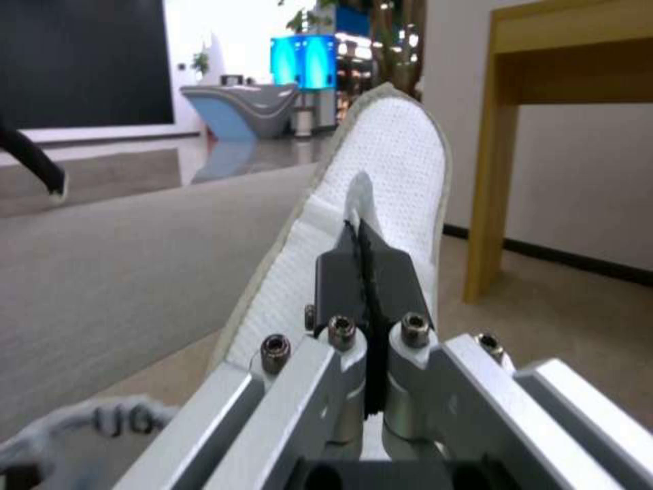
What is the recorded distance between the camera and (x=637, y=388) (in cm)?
84.9

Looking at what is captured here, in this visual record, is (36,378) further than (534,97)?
No

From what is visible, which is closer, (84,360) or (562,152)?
(84,360)

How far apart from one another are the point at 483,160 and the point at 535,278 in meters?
0.57

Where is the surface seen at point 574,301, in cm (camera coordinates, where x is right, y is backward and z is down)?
(94.5, -123.2, 15.3)

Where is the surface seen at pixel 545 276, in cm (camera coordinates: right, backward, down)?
(95.3, -141.2, 9.6)

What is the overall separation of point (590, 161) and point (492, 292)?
67.4 centimetres

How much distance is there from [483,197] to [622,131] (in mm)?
749

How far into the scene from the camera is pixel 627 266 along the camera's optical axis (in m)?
1.38

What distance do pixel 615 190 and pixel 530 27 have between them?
828 mm

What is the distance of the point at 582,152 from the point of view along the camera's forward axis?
1440 mm

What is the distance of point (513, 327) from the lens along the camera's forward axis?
43.01 inches

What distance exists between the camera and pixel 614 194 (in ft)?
4.55

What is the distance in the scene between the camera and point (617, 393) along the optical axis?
837mm

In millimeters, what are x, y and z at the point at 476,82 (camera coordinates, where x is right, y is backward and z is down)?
(766, -1655, -629)

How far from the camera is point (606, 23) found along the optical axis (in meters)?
0.84

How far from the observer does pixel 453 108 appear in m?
1.76

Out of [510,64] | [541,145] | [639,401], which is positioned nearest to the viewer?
[639,401]

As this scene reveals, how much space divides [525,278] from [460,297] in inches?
14.16

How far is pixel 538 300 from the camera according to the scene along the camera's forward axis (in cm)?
123.5

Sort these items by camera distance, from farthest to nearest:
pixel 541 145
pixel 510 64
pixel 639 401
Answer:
pixel 541 145 → pixel 510 64 → pixel 639 401

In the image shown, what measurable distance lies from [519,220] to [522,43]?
2.794ft

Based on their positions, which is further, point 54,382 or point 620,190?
point 620,190
